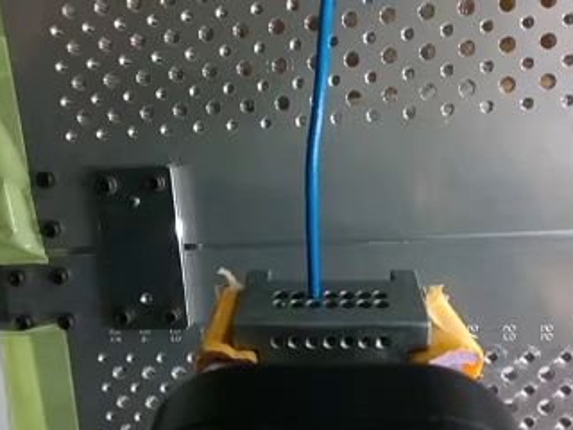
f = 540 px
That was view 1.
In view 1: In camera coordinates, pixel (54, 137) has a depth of 0.34 meters.
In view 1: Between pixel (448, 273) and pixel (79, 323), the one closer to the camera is pixel (448, 273).
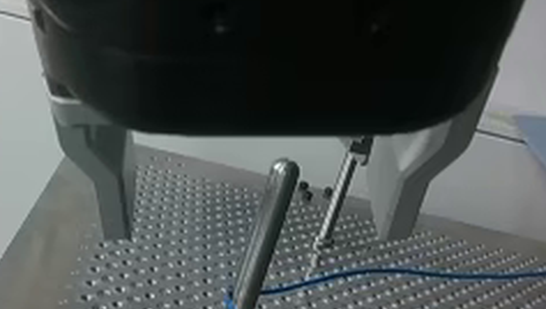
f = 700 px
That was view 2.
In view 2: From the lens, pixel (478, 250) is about 0.74 meters away.
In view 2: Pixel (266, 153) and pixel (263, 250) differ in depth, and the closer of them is pixel (263, 250).
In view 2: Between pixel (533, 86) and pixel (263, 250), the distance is 1.24 meters.
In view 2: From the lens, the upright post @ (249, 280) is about 0.29 meters away.
